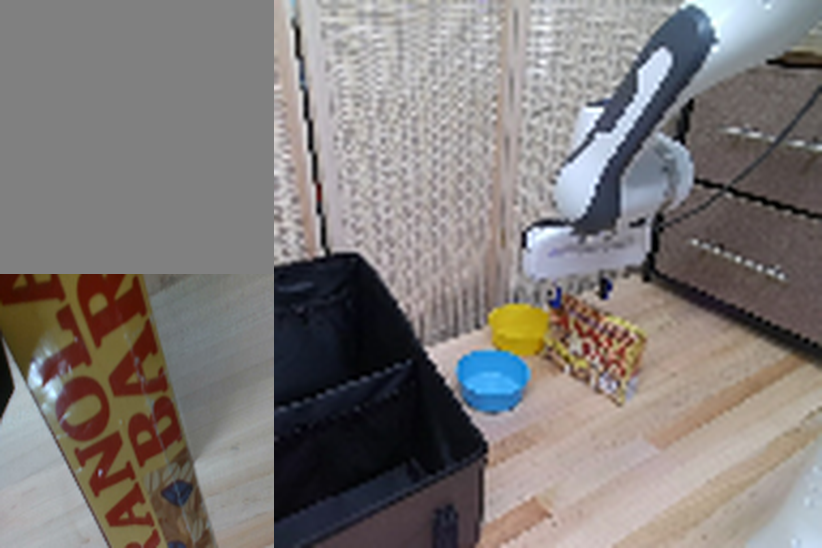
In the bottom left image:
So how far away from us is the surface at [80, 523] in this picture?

About 24.3 centimeters.

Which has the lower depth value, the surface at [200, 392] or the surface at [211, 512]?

The surface at [200, 392].

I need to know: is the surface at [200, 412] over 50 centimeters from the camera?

No.

